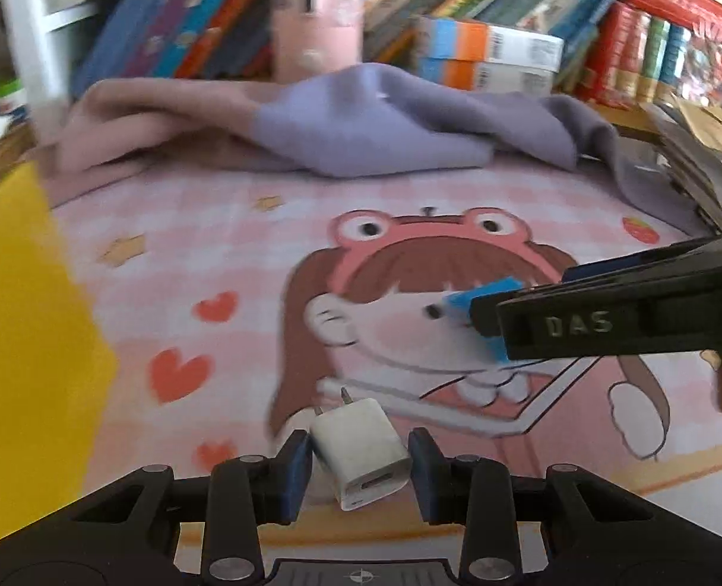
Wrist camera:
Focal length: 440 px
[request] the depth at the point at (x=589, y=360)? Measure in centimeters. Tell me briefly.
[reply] Approximately 21.6 cm.
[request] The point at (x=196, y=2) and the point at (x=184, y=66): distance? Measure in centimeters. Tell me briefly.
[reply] Straight line: 7.9 cm.
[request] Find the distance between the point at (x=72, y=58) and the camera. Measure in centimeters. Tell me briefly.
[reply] Depth: 38.6 cm.
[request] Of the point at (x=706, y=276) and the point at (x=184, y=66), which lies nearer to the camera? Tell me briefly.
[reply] The point at (x=706, y=276), it seems.
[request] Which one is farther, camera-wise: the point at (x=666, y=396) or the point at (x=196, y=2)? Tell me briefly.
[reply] The point at (x=196, y=2) is deeper.
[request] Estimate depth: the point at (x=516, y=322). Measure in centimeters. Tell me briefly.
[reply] It's roughly 14.4 cm from the lens.
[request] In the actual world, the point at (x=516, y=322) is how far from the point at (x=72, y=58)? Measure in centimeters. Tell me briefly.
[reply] About 54.6 cm apart.
